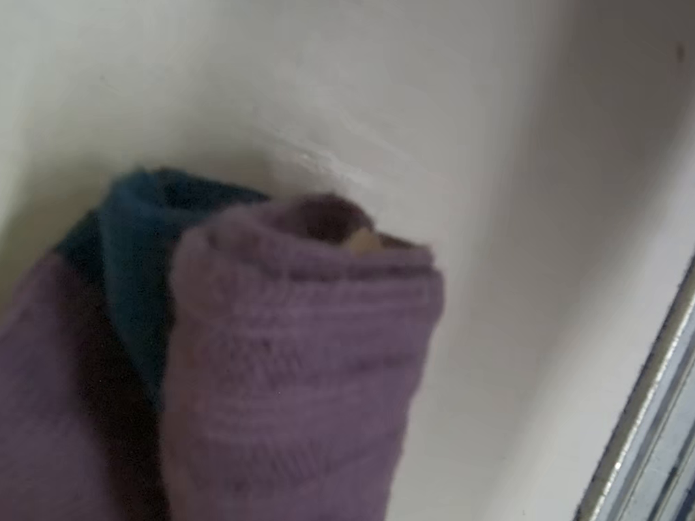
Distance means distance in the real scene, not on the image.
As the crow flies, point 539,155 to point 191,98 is 8.3 cm.
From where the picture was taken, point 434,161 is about 10.3 cm away.
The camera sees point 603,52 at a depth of 12.3 cm.
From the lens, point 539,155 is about 11.9 cm away.
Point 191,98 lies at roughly 7.5 cm from the camera.
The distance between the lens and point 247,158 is 8.2 cm.
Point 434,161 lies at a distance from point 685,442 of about 17.0 cm.
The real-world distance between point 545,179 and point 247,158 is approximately 7.7 cm.
